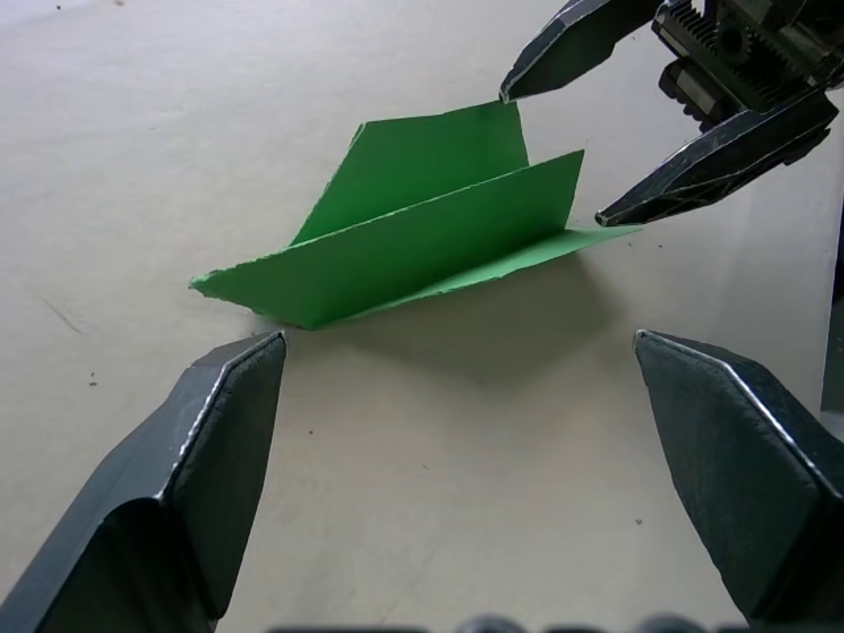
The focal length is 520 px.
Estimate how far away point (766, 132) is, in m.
0.153
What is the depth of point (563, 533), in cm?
14.3
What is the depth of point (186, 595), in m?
0.064
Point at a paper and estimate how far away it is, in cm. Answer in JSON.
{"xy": [435, 207], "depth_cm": 15.6}
